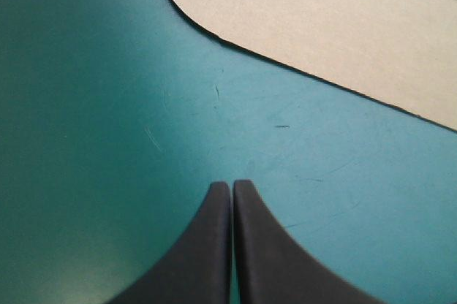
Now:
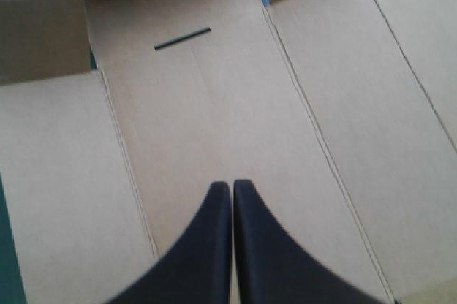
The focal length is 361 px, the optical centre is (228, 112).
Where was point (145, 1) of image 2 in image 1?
out of view
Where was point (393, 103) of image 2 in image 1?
out of view
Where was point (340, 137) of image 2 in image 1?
out of view
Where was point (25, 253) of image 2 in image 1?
out of view
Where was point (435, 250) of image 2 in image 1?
out of view
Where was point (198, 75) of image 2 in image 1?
out of view
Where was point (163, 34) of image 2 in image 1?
out of view
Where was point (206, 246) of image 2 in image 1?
on the gripper
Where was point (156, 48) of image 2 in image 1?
out of view
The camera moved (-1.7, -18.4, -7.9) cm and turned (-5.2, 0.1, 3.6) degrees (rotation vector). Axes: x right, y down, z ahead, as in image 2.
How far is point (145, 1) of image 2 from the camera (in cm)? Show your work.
In image 1: out of view, so can't triangulate
Depth by eye ≈ 36.2 cm
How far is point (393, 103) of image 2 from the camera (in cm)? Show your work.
In image 1: out of view, so can't triangulate
Depth by eye ≈ 32.0 cm
